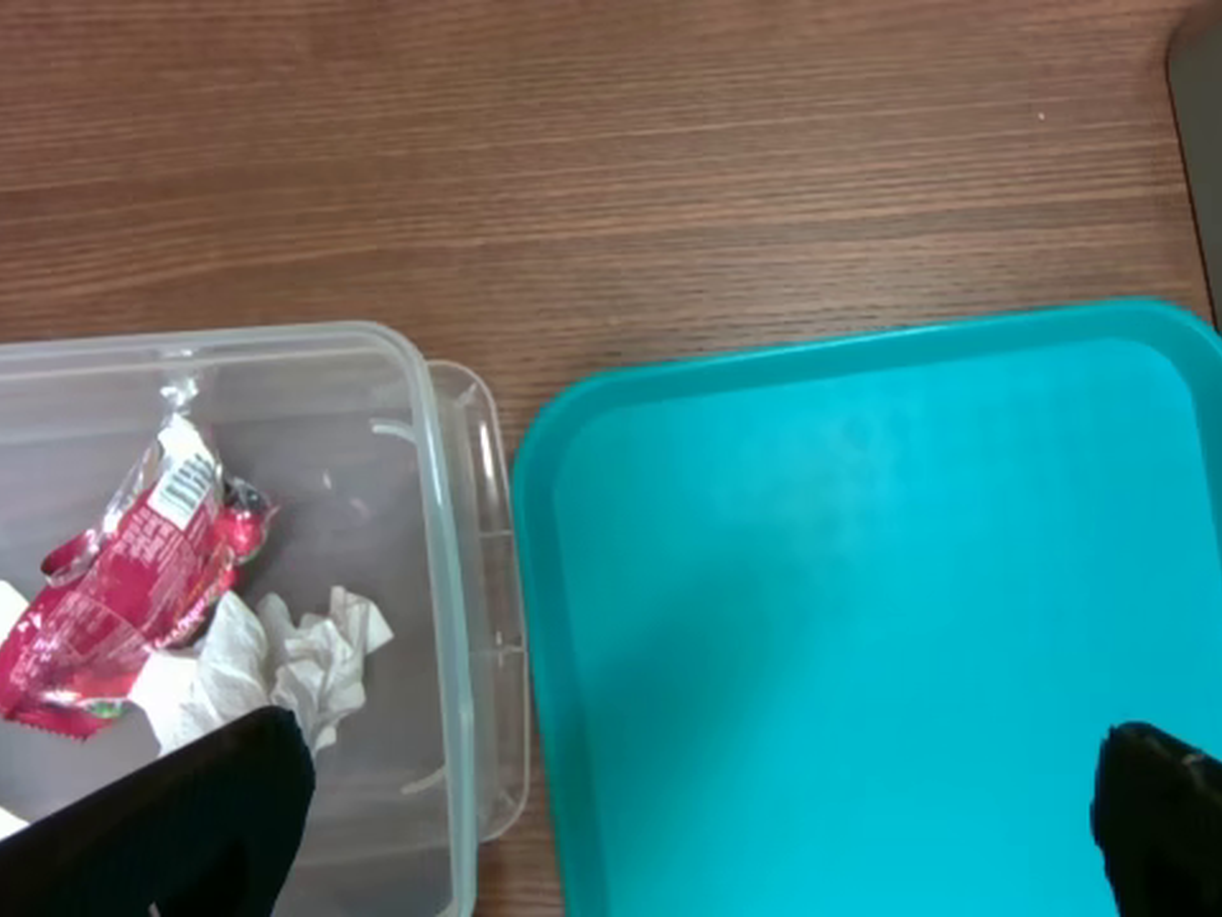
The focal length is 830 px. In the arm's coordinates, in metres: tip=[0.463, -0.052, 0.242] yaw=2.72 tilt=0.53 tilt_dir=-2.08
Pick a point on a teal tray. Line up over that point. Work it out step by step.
Teal tray: pixel (897, 543)
Going straight down, the gripper lands at: (671, 586)
Gap right in the image ~ 0.093 m
Gap up in the image ~ 0.018 m
Image right, in the arm's axes = (cos(yaw), sin(yaw)) = (cos(2.72), sin(2.72)) = (-0.912, 0.409)
Image up, in the arm's axes = (-sin(yaw), cos(yaw)) = (-0.409, -0.912)
Move = gap right * image right + gap up * image up = 0.093 * (-0.912, 0.409) + 0.018 * (-0.409, -0.912) = (-0.092, 0.022) m
Goal = tip + move = (0.463, -0.052) + (-0.092, 0.022) = (0.371, -0.030) m
Distance to move = sqrt((-0.092)**2 + 0.022**2) = 0.095 m
Already lined up (within 0.02 m)? 0.095 >= 0.02, so no
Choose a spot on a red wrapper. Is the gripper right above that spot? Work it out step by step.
Red wrapper: pixel (138, 576)
Going straight down, the gripper lands at: (671, 586)
Gap right in the image ~ -0.193 m
Gap up in the image ~ 0.003 m
Image right, in the arm's axes = (cos(yaw), sin(yaw)) = (cos(2.72), sin(2.72)) = (-0.912, 0.409)
Image up, in the arm's axes = (-sin(yaw), cos(yaw)) = (-0.409, -0.912)
Move = gap right * image right + gap up * image up = -0.193 * (-0.912, 0.409) + 0.003 * (-0.409, -0.912) = (0.175, -0.082) m
Goal = tip + move = (0.463, -0.052) + (0.175, -0.082) = (0.638, -0.134) m
Distance to move = sqrt(0.175**2 + (-0.082)**2) = 0.193 m
Lined up (within 0.02 m)? 0.193 >= 0.02, so no
